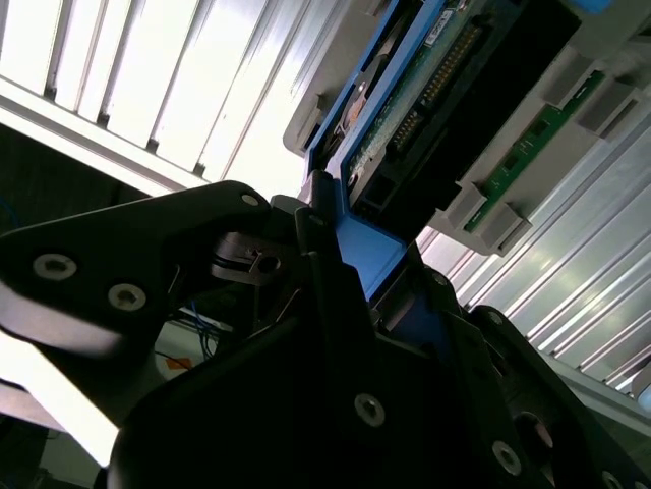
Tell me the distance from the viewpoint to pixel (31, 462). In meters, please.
The camera is 1.752 meters from pixel (31, 462).
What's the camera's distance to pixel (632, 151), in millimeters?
Estimated at 311 millimeters.
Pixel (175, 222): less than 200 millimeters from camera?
Yes
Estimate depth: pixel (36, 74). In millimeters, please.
I'd say 290 millimeters.
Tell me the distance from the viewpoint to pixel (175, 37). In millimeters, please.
About 277 millimeters from the camera.
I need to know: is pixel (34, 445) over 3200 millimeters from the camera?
No
